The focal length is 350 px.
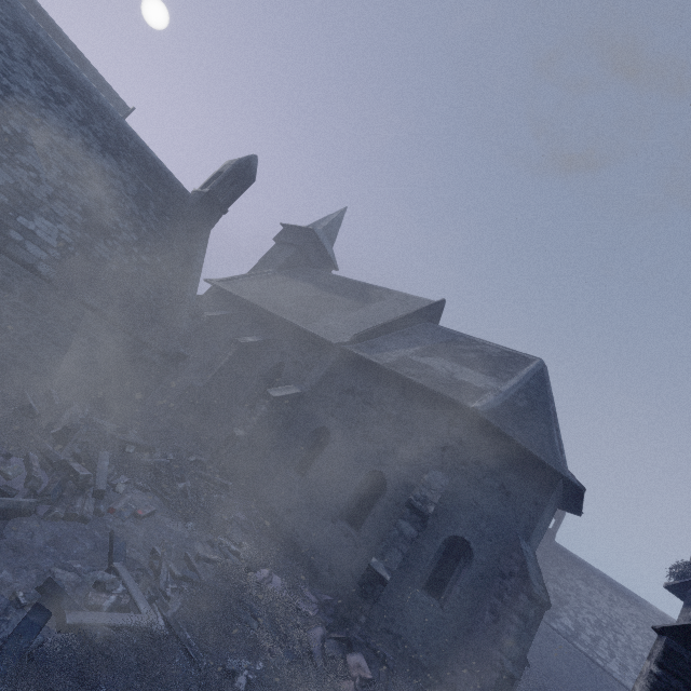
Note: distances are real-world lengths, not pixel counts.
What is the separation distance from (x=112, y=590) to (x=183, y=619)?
1315 millimetres

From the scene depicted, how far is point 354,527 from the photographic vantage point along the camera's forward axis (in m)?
10.9

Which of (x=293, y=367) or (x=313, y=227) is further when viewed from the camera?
(x=313, y=227)

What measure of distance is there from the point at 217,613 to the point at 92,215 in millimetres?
12001

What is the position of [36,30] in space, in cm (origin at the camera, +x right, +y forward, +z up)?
(-1072, 1198, 1091)

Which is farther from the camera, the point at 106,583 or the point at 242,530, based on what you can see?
the point at 242,530

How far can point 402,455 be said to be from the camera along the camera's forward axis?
11.3 metres

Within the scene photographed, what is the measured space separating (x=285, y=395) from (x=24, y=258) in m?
8.58

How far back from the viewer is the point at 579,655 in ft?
82.2

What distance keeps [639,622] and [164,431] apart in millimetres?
38469

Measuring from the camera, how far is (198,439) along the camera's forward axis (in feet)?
50.9

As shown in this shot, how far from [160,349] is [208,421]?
523 cm

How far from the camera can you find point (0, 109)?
31.9 ft

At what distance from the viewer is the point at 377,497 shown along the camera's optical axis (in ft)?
36.3

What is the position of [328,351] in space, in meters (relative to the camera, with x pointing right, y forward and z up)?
(-0.73, 14.97, -0.26)

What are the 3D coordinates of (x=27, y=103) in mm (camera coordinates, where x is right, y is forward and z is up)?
(-9721, 10562, 7410)

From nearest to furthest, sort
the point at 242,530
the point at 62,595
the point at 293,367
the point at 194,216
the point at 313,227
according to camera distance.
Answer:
1. the point at 62,595
2. the point at 242,530
3. the point at 293,367
4. the point at 194,216
5. the point at 313,227

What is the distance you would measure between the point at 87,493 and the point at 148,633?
3275 millimetres

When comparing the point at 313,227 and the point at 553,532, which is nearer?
the point at 313,227

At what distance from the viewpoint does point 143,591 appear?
19.1 ft

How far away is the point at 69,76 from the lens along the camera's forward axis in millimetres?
12617

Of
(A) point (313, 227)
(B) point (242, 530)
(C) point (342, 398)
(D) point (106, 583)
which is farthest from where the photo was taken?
(A) point (313, 227)

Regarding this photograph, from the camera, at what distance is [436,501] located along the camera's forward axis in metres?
9.49
